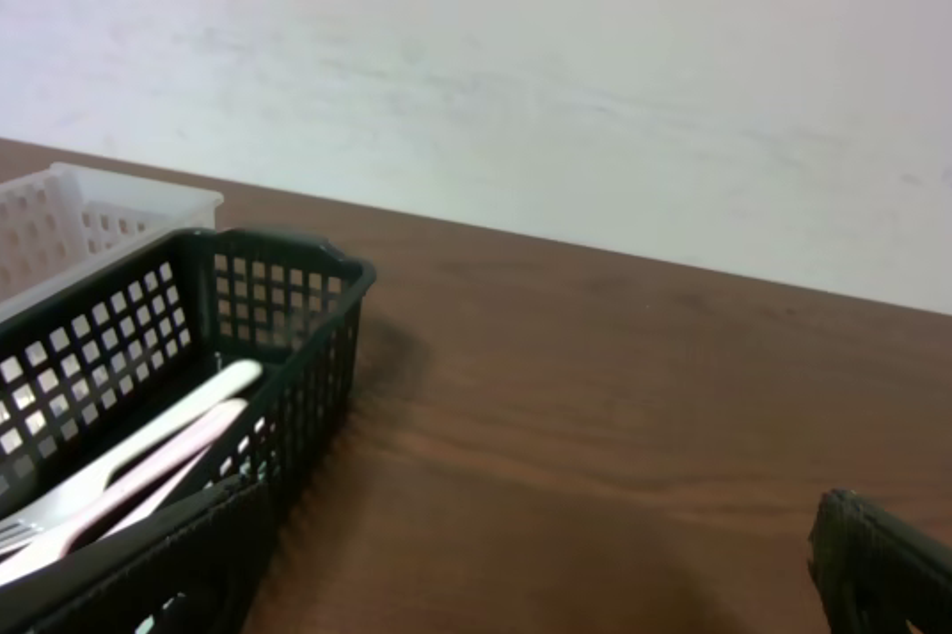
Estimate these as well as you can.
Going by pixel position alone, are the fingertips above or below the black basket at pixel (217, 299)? below
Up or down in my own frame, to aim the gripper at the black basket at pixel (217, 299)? down
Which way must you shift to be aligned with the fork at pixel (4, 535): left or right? left
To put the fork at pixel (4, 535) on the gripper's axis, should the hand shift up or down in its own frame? down
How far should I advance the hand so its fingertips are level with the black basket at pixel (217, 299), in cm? about 25 cm
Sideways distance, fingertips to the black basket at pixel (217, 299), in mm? left by 201 mm
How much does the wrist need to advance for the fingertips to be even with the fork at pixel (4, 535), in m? about 0.11 m
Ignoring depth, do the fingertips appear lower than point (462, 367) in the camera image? yes
